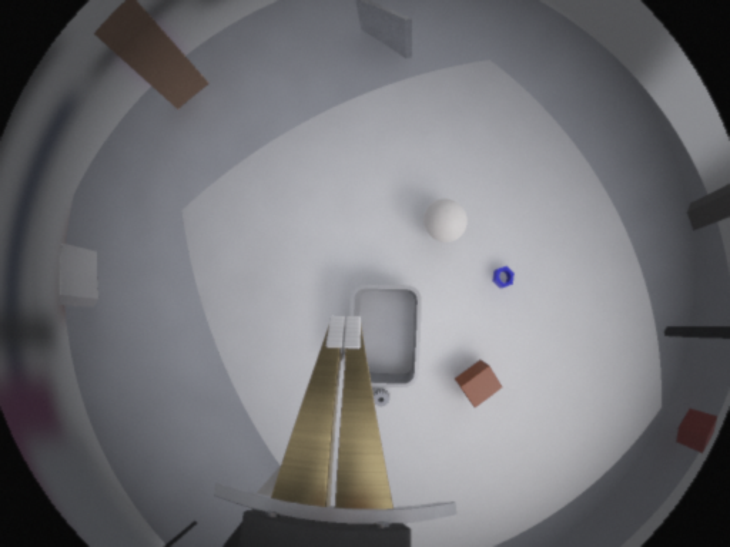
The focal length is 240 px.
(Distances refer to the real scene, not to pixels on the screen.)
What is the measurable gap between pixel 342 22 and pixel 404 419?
9.071 feet

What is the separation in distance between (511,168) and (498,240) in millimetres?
155

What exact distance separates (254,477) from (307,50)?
3.02m

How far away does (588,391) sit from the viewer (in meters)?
0.29

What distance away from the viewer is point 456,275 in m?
0.36

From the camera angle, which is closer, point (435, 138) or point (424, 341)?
point (424, 341)

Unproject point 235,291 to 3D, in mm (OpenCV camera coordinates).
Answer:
(-246, 34, 415)

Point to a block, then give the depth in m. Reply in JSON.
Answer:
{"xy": [478, 382], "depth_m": 0.297}

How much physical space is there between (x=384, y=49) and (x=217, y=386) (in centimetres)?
243.9

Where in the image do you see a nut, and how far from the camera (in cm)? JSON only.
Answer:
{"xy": [508, 277], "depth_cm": 34.6}

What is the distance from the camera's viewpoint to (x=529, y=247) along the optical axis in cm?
35.2

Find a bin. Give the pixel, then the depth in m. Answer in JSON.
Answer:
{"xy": [389, 332], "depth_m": 0.365}

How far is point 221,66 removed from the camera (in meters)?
1.49

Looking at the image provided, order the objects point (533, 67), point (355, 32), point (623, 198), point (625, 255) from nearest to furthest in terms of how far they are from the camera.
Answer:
point (625, 255)
point (623, 198)
point (533, 67)
point (355, 32)

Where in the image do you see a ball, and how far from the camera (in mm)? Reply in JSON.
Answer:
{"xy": [445, 220], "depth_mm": 314}

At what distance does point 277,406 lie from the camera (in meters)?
0.38

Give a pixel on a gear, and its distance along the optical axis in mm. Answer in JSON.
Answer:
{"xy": [381, 393], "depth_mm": 336}

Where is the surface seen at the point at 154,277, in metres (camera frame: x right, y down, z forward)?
(-1.433, 0.024, 1.206)

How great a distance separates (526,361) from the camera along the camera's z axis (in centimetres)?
32.8

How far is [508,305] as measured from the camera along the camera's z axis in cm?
34.6

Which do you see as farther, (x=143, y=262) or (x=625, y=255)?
(x=143, y=262)

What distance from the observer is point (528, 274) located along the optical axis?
34.7 cm
